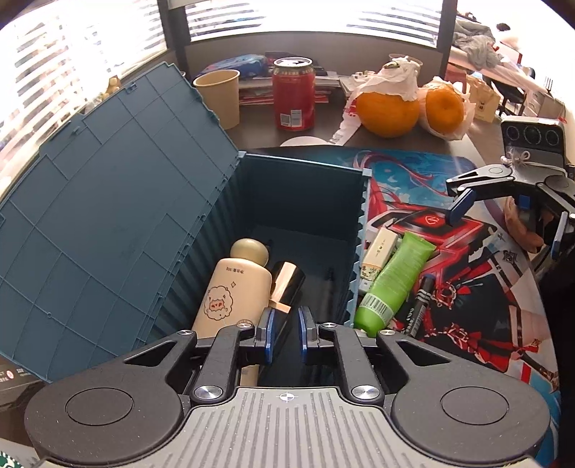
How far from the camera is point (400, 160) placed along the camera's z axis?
36.0 centimetres

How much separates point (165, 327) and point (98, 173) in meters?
0.10

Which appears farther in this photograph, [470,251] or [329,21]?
[329,21]

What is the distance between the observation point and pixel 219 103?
0.39 m

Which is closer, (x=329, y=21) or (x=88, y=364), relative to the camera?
(x=88, y=364)

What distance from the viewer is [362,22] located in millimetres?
421

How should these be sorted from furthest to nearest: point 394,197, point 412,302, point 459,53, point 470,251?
point 459,53
point 394,197
point 470,251
point 412,302

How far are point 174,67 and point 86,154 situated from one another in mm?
102

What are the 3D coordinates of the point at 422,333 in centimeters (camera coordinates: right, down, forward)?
(12.5, 8.2, 21.4)

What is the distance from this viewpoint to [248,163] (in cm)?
21.9

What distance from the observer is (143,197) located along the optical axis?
0.14m

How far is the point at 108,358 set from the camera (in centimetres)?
10.7

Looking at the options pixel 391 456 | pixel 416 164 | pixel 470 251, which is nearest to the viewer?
pixel 391 456

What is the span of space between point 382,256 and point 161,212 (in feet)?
0.67

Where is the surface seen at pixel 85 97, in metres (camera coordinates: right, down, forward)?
(-0.319, -0.232, 0.282)

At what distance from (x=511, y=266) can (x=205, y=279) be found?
34.5 cm

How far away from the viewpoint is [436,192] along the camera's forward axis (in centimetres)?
32.0

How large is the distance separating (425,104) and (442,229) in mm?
231

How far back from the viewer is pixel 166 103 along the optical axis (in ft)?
0.49

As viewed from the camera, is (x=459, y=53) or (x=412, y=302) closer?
(x=412, y=302)

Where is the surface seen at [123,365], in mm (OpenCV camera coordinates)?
(-47, 35, 61)

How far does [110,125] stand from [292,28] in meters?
0.55

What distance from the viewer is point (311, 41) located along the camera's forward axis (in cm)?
47.4
